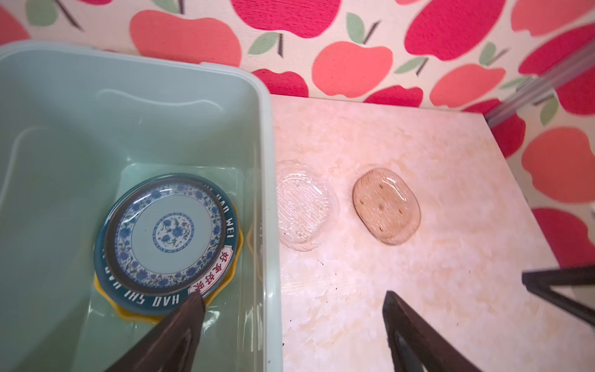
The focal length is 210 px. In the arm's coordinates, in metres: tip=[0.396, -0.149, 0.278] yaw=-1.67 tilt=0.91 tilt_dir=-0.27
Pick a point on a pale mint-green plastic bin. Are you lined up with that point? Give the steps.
Pale mint-green plastic bin: at (108, 119)
Spot straight below the gripper: (269, 295)
Error right in the image ≈ -0.205 m
Error up in the image ≈ 0.191 m
Image right, in the arm's axes = (cos(yaw), sin(yaw)) = (cos(-1.67), sin(-1.67)) = (-0.099, -0.995)
Image up, in the arm's axes = (-sin(yaw), cos(yaw)) = (0.995, -0.099)
Move = error right × image right + error up × image up = -0.205 × (-0.099, -0.995) + 0.191 × (0.995, -0.099) = (0.210, 0.185) m
Target = tip + move = (0.396, -0.149) + (0.210, 0.185) = (0.606, 0.036) m
Length of the move = √(0.210² + 0.185²) = 0.280 m
Lined up (within 0.02 m)? 0.280 ≥ 0.02, so no
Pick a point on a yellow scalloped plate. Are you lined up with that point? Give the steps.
Yellow scalloped plate: at (127, 315)
Spot straight below the gripper: (269, 295)
Error right in the image ≈ -0.159 m
Error up in the image ≈ -0.024 m
Image right, in the arm's axes = (cos(yaw), sin(yaw)) = (cos(-1.67), sin(-1.67)) = (-0.099, -0.995)
Image up, in the arm's axes = (-sin(yaw), cos(yaw)) = (0.995, -0.099)
Move = error right × image right + error up × image up = -0.159 × (-0.099, -0.995) + (-0.024) × (0.995, -0.099) = (-0.008, 0.161) m
Target = tip + move = (0.396, -0.149) + (-0.008, 0.161) = (0.388, 0.012) m
Length of the move = √((-0.008)² + 0.161²) = 0.161 m
Lined up (within 0.02 m)? 0.161 ≥ 0.02, so no
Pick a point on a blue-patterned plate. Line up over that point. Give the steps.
Blue-patterned plate: at (166, 244)
Spot straight below the gripper: (269, 295)
Error right in the image ≈ -0.129 m
Error up in the image ≈ 0.057 m
Image right, in the arm's axes = (cos(yaw), sin(yaw)) = (cos(-1.67), sin(-1.67)) = (-0.099, -0.995)
Image up, in the arm's axes = (-sin(yaw), cos(yaw)) = (0.995, -0.099)
Move = error right × image right + error up × image up = -0.129 × (-0.099, -0.995) + 0.057 × (0.995, -0.099) = (0.069, 0.123) m
Target = tip + move = (0.396, -0.149) + (0.069, 0.123) = (0.465, -0.026) m
Length of the move = √(0.069² + 0.123²) = 0.141 m
Already lined up (within 0.02 m)? 0.141 ≥ 0.02, so no
